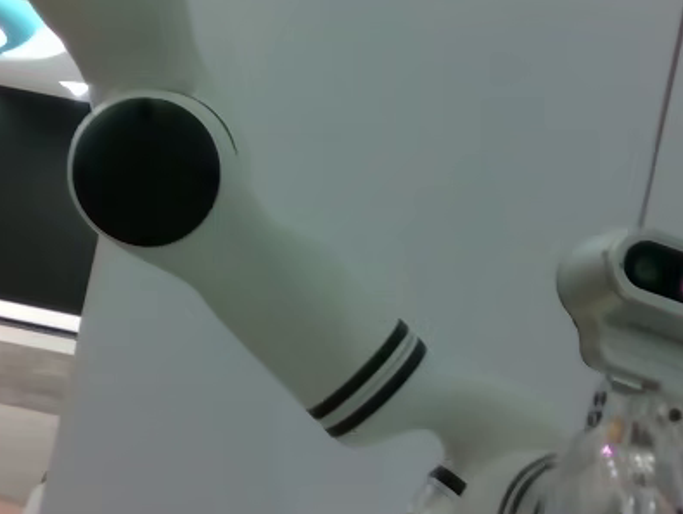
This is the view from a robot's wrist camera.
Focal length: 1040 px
In this photo, does the point at x=460, y=269 lie less than 1000 millimetres from the point the shot was taken from? True or false? True
What's the range from the camera to the point at x=128, y=44? Give it in millimeters. Just the number. 414
What's the spatial distance between the point at x=128, y=44 and the point at x=2, y=248? Give it in millimeters. Just the number. 4476
Next, the distance between the point at x=460, y=269 and the point at x=562, y=246. Give it in millimeters. Just the number. 72
what is distance of the point at x=19, y=279 to the camera
Give it in millimeters. Just the number. 4643
the depth at the point at x=95, y=336? Give it in millimeters. Just the number. 767
